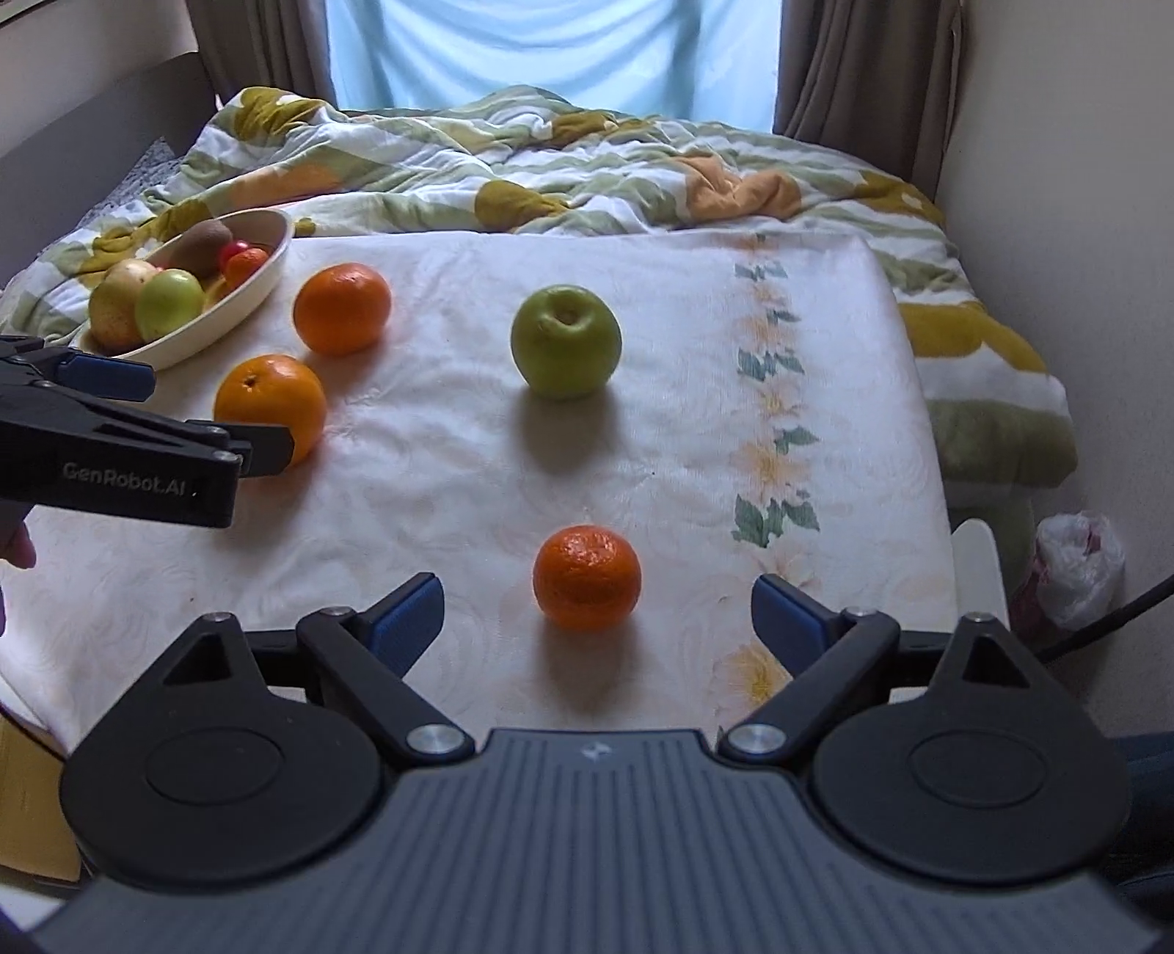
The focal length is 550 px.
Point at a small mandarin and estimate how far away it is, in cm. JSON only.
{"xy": [587, 576], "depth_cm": 16.6}
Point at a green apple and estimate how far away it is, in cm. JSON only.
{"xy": [566, 340], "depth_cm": 22.4}
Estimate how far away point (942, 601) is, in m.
0.168
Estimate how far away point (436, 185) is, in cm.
77.0
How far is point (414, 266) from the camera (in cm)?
33.3
